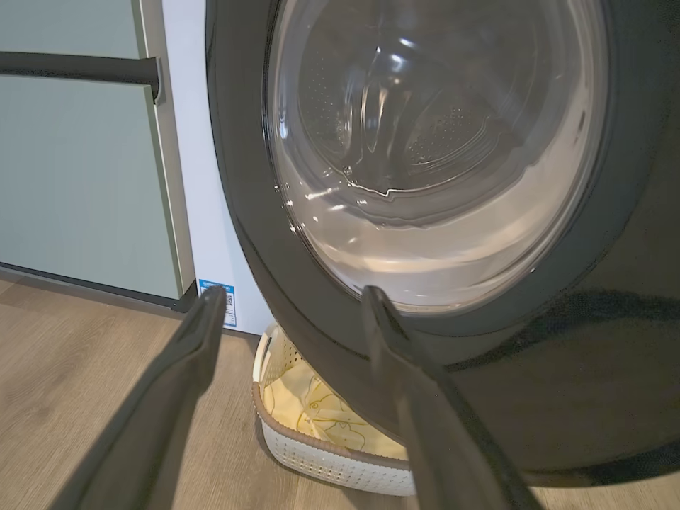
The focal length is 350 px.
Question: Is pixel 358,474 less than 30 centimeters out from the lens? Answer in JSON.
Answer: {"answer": false}

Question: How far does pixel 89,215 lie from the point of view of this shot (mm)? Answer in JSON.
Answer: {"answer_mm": 529}

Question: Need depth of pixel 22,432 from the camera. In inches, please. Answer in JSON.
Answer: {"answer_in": 18.7}

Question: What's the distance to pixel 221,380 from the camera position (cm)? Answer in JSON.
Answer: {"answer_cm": 60.3}

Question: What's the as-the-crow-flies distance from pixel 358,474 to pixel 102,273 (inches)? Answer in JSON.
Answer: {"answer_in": 21.9}

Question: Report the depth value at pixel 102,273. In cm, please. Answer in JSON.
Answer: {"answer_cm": 60.7}

